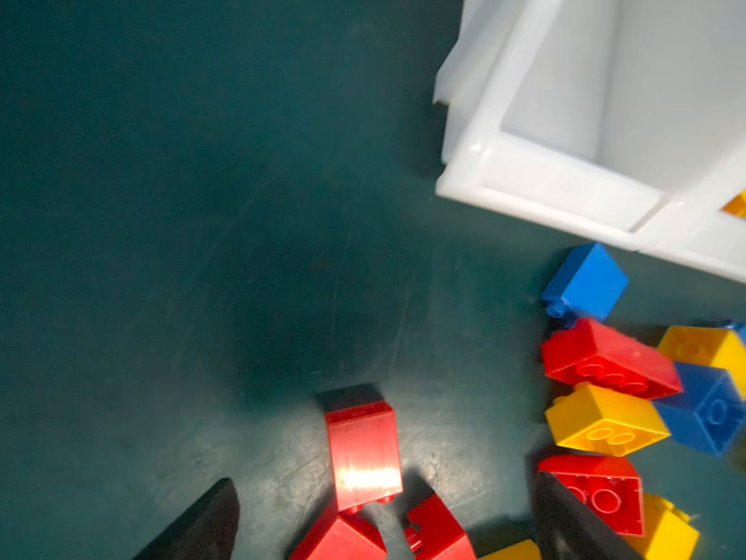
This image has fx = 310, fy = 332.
(1) Distance from the blue lego at 703,415 to the yellow lego at 601,421?
Solution: Looks like 2.6 inches.
(2) What does the yellow lego at 601,421 measure across?
Solution: 1.4 inches wide.
